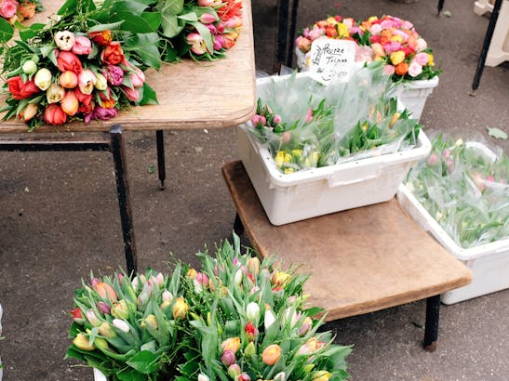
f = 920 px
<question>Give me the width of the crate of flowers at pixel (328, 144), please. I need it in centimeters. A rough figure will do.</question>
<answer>42 cm</answer>
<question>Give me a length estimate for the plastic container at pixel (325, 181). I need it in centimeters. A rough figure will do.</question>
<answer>41 cm</answer>
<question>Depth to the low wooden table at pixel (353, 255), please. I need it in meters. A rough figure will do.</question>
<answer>2.13 m</answer>
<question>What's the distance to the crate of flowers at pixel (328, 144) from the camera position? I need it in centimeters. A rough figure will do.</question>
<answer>214 cm</answer>
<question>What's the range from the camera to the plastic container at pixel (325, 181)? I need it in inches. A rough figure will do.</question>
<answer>84 in</answer>
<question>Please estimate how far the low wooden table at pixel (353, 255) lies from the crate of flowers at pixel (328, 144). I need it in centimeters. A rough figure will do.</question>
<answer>26 cm</answer>
